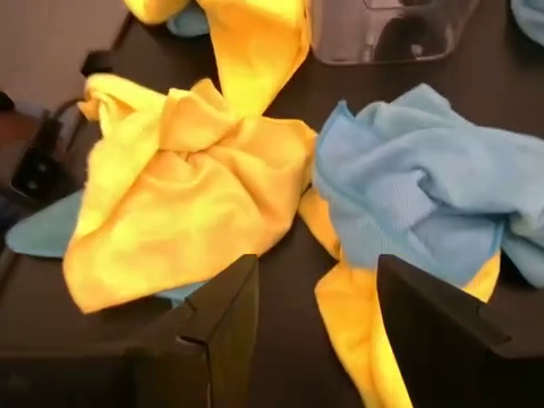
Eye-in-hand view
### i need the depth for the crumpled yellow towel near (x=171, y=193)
~11.3 inches

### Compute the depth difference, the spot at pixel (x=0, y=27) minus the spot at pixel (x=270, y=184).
~54.4 inches

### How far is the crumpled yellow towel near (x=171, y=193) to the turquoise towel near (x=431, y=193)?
~7.5 inches

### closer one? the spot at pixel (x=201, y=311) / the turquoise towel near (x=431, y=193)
the spot at pixel (x=201, y=311)

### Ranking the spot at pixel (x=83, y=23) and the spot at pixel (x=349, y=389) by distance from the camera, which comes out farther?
the spot at pixel (x=83, y=23)

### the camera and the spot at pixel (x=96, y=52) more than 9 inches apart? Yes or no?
yes

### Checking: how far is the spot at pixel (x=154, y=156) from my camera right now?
~11.4 inches

